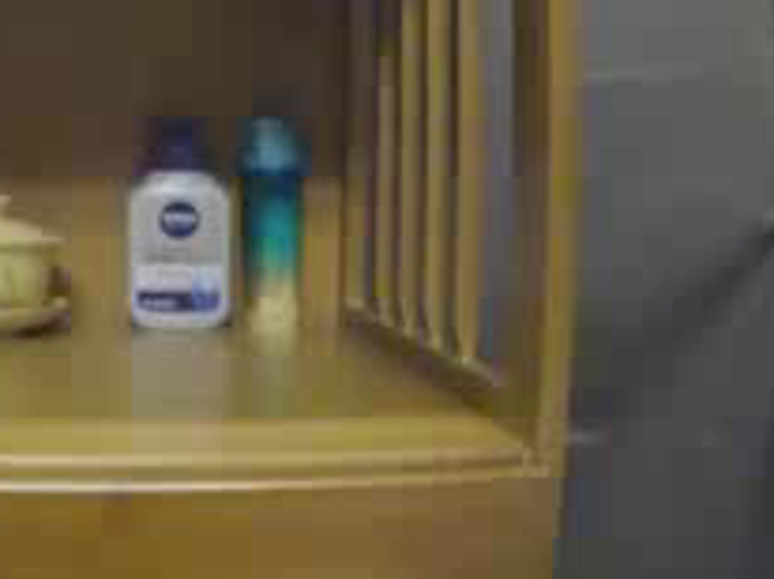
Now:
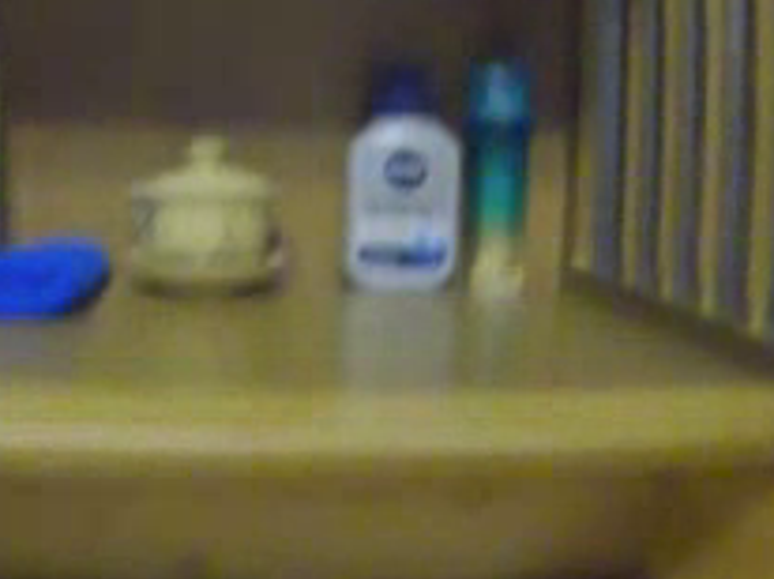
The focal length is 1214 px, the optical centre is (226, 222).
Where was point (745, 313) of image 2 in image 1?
[461, 349]
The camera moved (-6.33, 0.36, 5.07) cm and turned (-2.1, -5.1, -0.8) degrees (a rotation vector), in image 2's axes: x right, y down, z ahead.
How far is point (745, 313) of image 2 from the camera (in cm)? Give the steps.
In image 1: (461, 349)
Lens distortion: too large to triangulate
Estimated depth: about 45.7 cm
